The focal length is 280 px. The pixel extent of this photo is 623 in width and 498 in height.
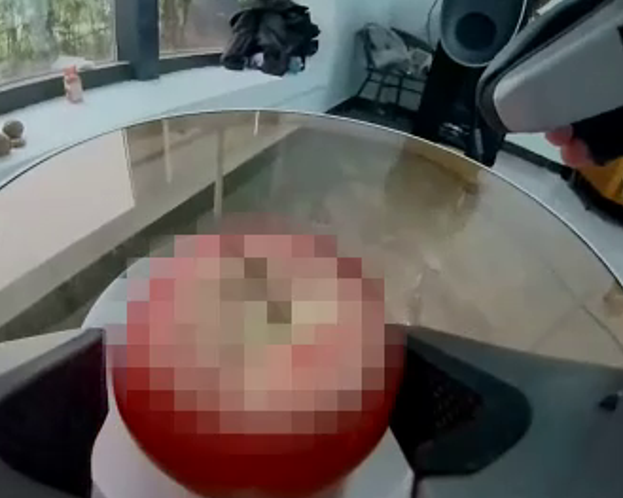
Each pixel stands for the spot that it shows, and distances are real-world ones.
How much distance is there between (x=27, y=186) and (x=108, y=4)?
84.4cm

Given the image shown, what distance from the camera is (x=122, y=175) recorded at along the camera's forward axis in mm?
253

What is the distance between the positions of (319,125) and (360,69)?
7.362 ft

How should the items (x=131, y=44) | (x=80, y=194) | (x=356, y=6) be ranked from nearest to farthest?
(x=80, y=194) < (x=131, y=44) < (x=356, y=6)

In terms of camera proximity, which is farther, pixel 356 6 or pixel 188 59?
pixel 356 6

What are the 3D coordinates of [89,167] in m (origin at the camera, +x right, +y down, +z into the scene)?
(-0.227, -0.078, 0.231)

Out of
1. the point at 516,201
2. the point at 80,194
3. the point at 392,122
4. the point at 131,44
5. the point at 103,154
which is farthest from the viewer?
the point at 392,122

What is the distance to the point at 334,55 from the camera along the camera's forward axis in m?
1.468

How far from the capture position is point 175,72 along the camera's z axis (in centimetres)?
81.3

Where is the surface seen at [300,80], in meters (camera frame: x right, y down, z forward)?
(-0.030, -0.768, 1.171)

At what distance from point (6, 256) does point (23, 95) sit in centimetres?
63.9

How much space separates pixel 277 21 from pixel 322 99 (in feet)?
2.057

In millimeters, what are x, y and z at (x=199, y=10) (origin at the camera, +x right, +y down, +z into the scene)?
(-436, -996, 876)

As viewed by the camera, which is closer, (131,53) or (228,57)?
(131,53)

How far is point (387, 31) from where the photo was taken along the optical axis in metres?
1.782

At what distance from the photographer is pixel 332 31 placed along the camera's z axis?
1296mm

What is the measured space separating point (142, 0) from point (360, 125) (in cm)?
73.6

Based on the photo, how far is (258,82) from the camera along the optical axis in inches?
34.47

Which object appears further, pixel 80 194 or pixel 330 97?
pixel 330 97

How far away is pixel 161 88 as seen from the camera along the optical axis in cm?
65.6

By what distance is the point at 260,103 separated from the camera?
928 mm

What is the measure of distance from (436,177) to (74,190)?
45.4 cm

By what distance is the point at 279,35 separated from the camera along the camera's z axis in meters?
0.995
